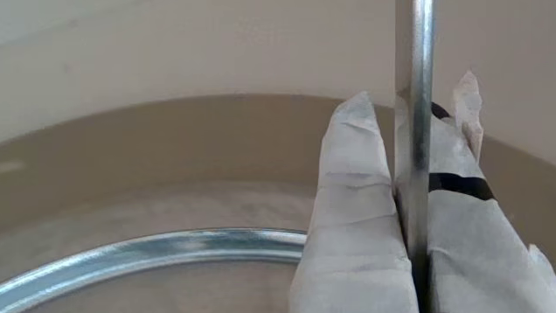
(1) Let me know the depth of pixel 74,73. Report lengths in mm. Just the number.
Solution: 171
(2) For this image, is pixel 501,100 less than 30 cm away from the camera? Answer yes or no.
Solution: yes
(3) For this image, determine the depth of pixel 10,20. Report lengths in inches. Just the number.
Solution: 6.9
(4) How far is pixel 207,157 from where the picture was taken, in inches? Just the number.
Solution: 6.0
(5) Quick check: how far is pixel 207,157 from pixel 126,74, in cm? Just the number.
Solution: 3.9
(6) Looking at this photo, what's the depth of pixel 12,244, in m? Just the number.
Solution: 0.142
